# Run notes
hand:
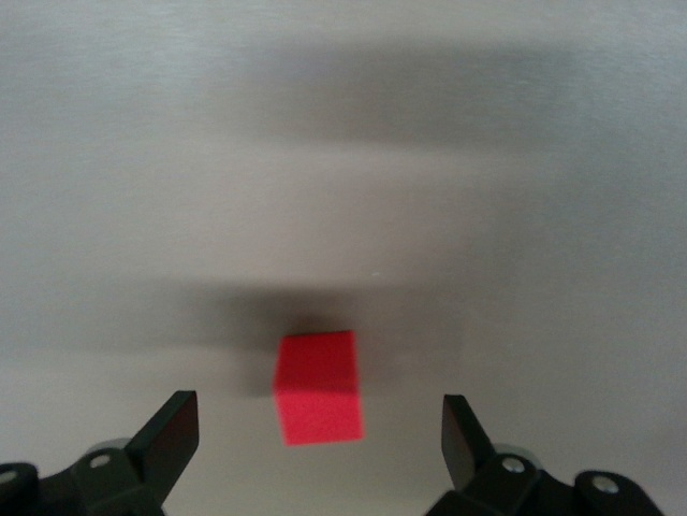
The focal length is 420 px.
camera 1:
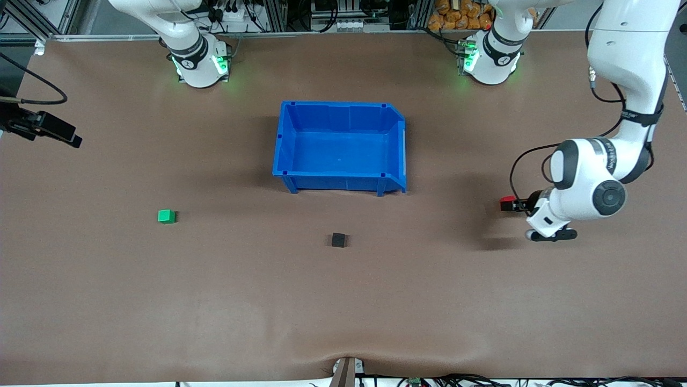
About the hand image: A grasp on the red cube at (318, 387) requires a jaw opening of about 0.034 m.
